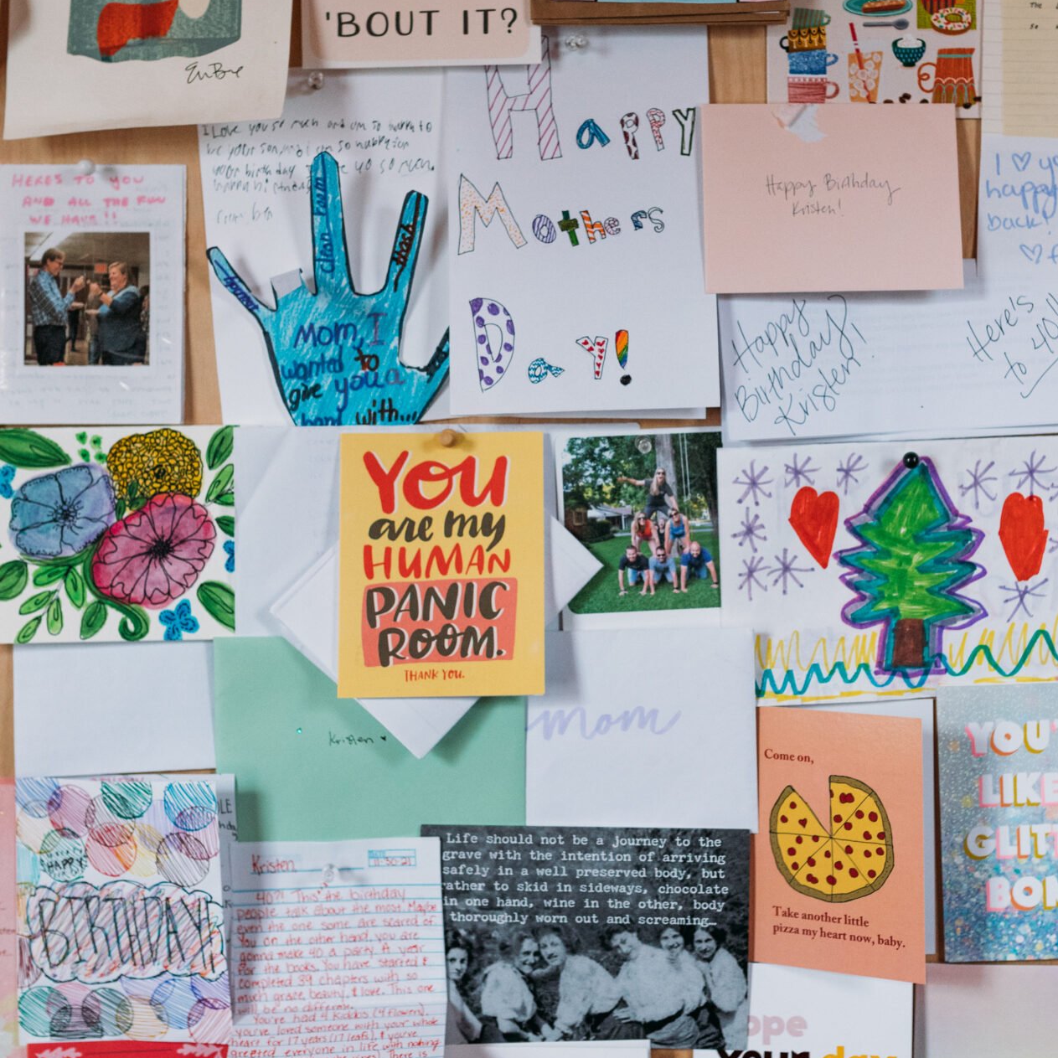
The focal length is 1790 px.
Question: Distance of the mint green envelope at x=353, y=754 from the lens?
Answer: 98.7 cm.

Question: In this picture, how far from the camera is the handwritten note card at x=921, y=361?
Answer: The depth is 98.5 cm.

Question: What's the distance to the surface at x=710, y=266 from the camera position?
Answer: I'd say 97.0 cm.

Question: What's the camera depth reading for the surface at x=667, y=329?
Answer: 97.6 cm, roughly.

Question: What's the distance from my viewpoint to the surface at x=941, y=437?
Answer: Looks like 99.0 cm.

